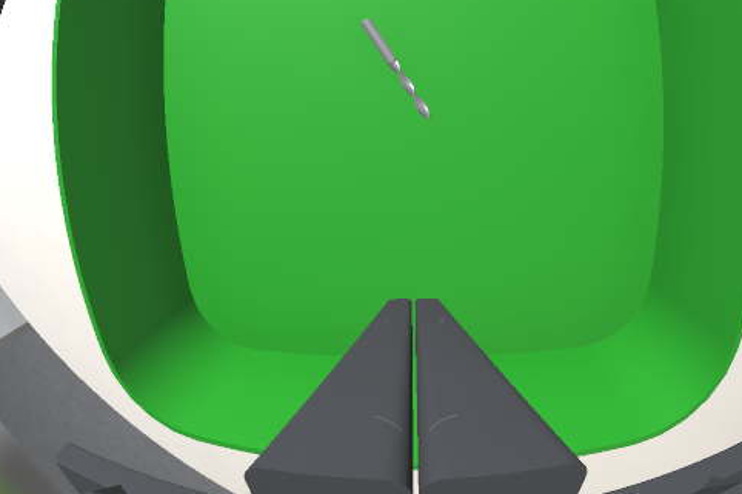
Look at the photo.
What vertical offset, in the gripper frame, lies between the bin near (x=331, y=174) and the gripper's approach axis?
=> 0.037 m up.
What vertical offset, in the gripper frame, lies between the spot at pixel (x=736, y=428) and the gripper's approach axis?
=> 0.181 m down.
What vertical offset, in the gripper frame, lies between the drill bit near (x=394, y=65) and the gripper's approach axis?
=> 0.088 m up.
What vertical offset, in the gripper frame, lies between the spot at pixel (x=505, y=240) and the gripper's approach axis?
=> 0.006 m up.
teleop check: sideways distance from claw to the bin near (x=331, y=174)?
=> 0.039 m left.
